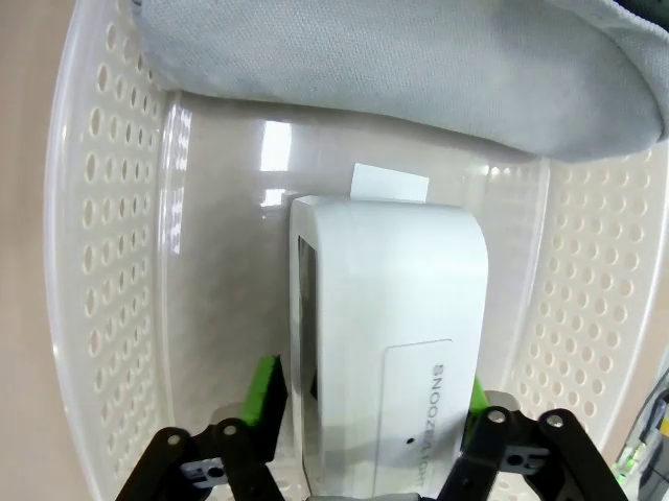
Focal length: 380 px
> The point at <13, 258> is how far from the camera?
approx. 0.136 m
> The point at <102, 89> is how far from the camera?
approx. 0.086 m
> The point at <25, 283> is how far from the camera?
approx. 0.139 m
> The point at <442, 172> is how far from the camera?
approx. 0.173 m
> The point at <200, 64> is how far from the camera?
approx. 0.105 m
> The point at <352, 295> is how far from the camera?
approx. 0.092 m
